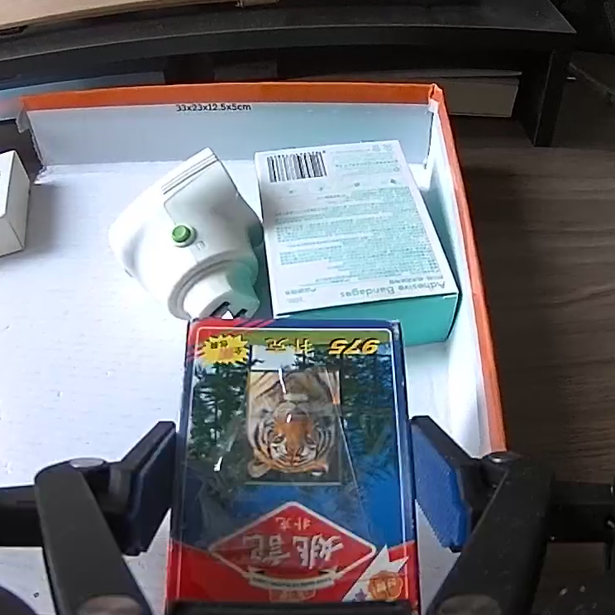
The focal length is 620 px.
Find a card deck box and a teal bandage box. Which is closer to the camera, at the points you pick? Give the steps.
Card deck box: pixel (295, 458), depth ≈ 13.2 cm
Teal bandage box: pixel (352, 226), depth ≈ 25.0 cm
Compare the depths: 13.2 < 25.0
Closer to the camera: card deck box
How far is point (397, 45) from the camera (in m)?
0.31
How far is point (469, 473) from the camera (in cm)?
10.0
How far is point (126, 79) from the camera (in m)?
0.36
